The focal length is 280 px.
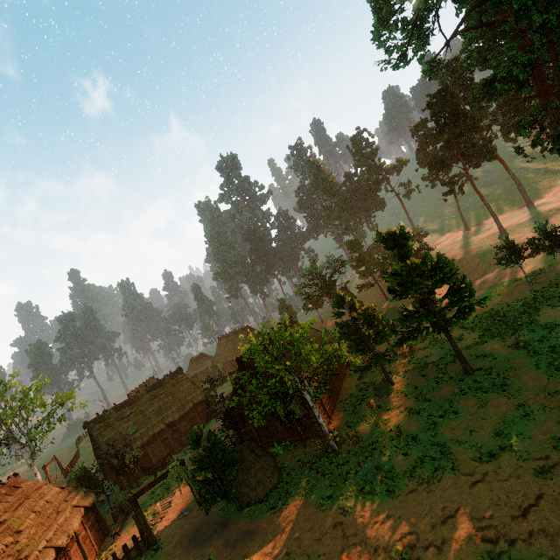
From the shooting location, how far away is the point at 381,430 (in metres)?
19.0

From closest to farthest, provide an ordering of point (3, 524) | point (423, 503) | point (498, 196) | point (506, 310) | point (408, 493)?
point (423, 503) < point (408, 493) < point (3, 524) < point (506, 310) < point (498, 196)

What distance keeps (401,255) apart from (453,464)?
38.3 ft

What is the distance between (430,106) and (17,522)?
65.5 meters

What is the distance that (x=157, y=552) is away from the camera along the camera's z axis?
708 inches

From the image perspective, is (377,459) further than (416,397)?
No

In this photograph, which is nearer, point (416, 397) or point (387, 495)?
point (387, 495)

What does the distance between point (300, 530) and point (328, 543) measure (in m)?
1.98

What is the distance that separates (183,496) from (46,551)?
8.91 metres

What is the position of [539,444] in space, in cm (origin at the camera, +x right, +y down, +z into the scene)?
(1163, 740, 1255)

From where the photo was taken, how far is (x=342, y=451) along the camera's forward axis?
19.0 m

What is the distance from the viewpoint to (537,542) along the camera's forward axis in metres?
9.62

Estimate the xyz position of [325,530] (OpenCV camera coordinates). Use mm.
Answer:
(2320, 12905, 14414)

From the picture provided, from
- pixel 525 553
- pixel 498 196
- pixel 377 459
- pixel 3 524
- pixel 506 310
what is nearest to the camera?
pixel 525 553

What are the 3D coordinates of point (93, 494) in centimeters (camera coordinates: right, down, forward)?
(-1542, 1773, 2311)

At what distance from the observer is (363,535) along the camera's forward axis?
13.1 metres

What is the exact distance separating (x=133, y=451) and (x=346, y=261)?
4023cm

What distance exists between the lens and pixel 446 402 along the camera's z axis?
1805 cm

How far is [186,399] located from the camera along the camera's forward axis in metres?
37.0

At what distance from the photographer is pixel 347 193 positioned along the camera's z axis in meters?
73.9

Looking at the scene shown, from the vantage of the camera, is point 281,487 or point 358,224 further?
point 358,224

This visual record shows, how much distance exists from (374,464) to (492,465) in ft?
19.9

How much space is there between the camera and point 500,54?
36.3 m
